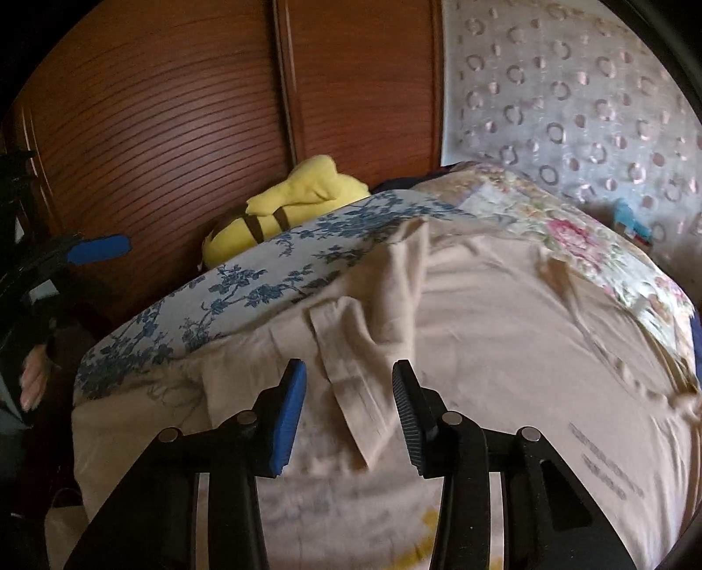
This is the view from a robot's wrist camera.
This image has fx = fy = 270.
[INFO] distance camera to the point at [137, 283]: 64.8 centimetres
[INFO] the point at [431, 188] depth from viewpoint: 79.1 centimetres
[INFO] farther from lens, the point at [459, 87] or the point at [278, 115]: the point at [459, 87]
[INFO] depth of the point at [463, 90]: 138.6 centimetres
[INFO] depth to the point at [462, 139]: 163.7 centimetres
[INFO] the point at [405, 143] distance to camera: 93.1 centimetres
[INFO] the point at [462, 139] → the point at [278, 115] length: 156.2 centimetres
